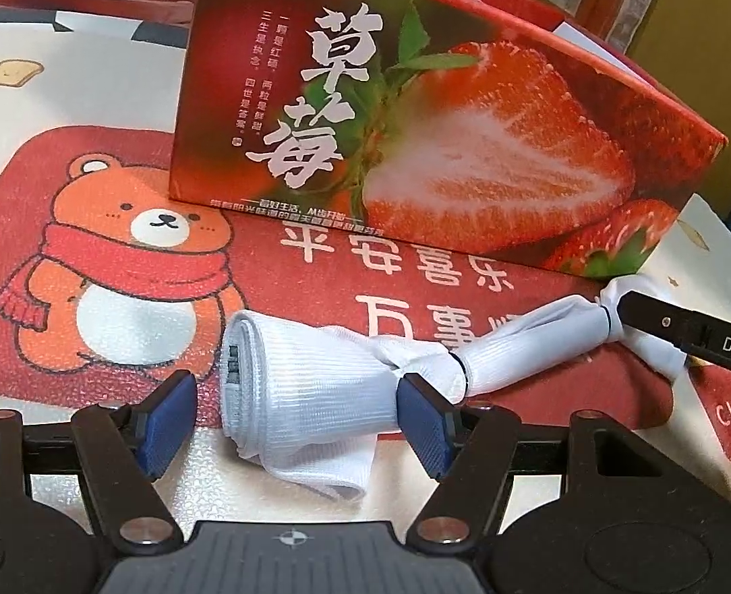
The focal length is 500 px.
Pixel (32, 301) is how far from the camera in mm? 156 millimeters
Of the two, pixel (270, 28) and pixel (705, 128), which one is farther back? pixel (705, 128)
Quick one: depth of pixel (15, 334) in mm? 145 millimeters
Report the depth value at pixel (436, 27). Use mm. 175 millimeters
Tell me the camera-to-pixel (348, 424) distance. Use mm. 139 millimeters
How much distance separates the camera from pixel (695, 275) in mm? 389 millimeters
